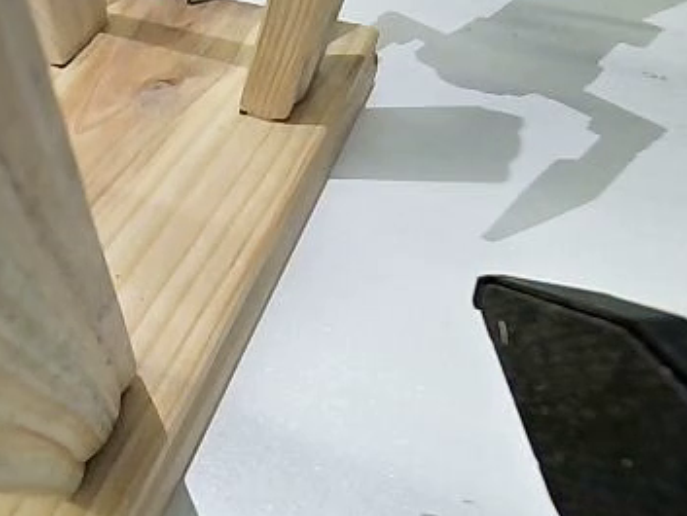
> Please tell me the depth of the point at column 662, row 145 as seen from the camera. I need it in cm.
24.3 cm
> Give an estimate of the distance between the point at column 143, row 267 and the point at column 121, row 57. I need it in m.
0.111 m
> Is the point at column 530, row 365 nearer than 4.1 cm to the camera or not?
no
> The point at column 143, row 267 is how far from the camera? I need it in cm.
17.2 cm
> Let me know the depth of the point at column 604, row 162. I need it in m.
0.236 m
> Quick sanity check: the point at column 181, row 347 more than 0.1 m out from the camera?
yes
